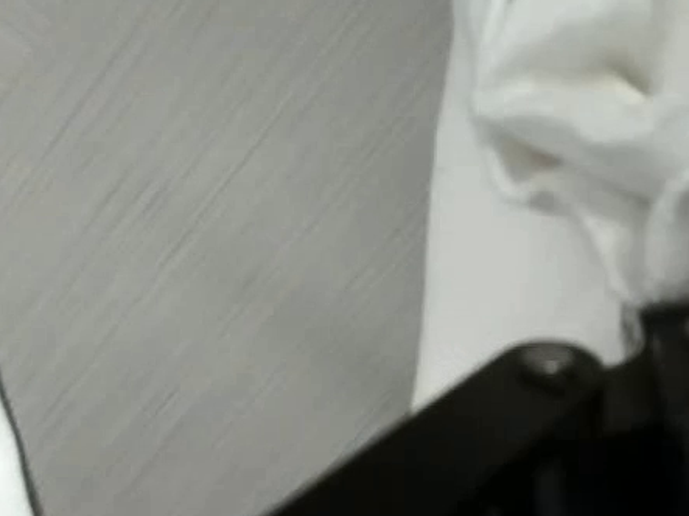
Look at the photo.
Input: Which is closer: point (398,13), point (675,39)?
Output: point (675,39)
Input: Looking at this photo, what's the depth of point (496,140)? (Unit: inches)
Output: 6.0
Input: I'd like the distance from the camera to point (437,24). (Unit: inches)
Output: 14.9
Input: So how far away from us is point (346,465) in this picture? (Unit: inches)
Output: 4.2
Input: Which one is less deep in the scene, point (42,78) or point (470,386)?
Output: point (470,386)
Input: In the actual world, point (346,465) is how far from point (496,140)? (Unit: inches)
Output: 2.4
